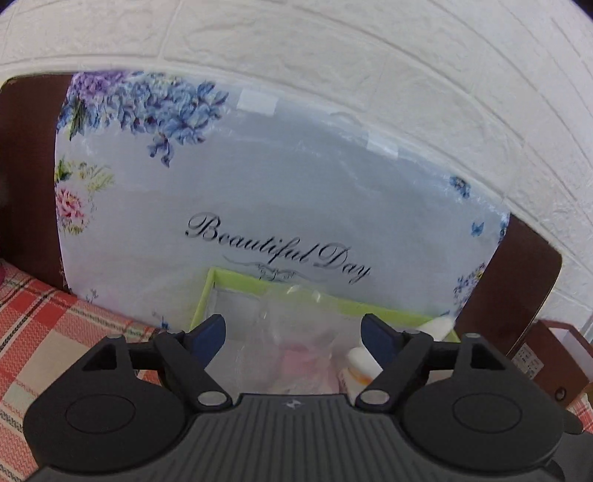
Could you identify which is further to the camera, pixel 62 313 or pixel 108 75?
pixel 62 313

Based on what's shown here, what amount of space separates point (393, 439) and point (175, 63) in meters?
0.274

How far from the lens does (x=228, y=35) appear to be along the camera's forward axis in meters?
0.176

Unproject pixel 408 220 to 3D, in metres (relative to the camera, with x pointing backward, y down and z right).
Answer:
(-0.237, -0.028, 0.106)

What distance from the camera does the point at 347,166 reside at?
213mm

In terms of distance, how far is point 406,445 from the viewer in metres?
0.042

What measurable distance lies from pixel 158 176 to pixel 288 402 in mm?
207

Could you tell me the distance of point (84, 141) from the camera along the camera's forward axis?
7.09 inches

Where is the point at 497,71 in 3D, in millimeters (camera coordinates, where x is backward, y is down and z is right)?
(-186, -194, 221)

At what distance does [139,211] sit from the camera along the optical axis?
216 millimetres

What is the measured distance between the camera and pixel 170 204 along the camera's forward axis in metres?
0.216

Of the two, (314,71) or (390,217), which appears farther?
(390,217)

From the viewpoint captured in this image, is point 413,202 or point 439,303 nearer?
point 413,202

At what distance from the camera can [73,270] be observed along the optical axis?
0.241 m

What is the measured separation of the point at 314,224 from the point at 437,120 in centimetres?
15.9

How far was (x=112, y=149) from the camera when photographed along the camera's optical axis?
188mm

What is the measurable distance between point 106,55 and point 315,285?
0.312 meters

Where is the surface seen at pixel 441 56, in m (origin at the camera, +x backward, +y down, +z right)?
(-0.186, -0.186, 0.143)

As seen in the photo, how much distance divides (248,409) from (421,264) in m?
0.249

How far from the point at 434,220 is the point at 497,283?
15.5 cm

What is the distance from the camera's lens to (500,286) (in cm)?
28.7
